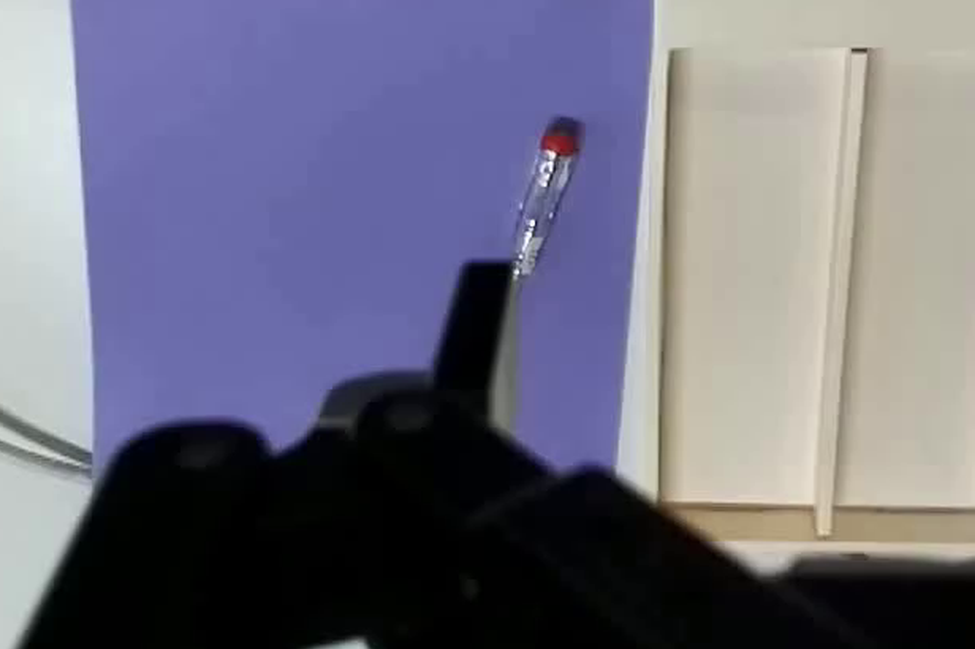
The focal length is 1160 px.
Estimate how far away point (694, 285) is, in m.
0.554
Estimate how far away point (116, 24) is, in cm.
51.8
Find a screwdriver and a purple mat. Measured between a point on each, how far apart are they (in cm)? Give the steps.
Screwdriver: pixel (545, 211), depth ≈ 54.1 cm
Purple mat: pixel (311, 78), depth ≈ 52.6 cm
Offset in the image plane ≈ 12.1 cm
Depth offset = 54.1 − 52.6 = 1.5 cm
Total distance = √(offset in the image plane² + depth offset²) = √(12.1² + 1.5²) = 12.2 cm
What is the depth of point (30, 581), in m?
0.604
